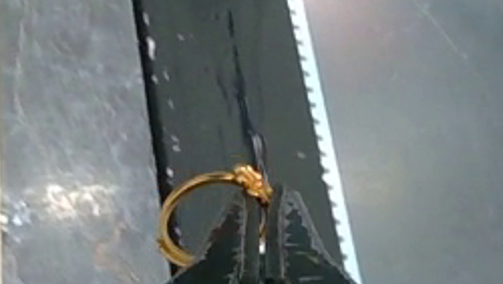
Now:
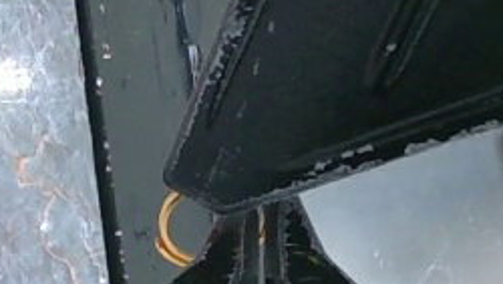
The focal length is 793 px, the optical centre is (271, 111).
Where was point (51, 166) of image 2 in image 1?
[126, 251]
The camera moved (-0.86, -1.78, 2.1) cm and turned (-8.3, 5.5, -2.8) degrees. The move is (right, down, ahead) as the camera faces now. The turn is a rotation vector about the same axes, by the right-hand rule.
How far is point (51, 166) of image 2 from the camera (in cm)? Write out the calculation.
Same point in image 1: (126, 251)
Lens distortion: small
Without the rotation = (126, 251) rotated by (8.3, -5.5, 2.8) degrees = (44, 127)
Disparity in y = 127 - 166 = -39 px
Pixels from centre = 127 - 111 = 16 px
Depth = (focal length * move down - pixels from centre * move ahead) / disparity = (793 * (-1.78) - 16 * 2.1) / (-39) = (-1411.54 - 33.6) / (-39) = -1445.14 / (-39) = 37.1 cm
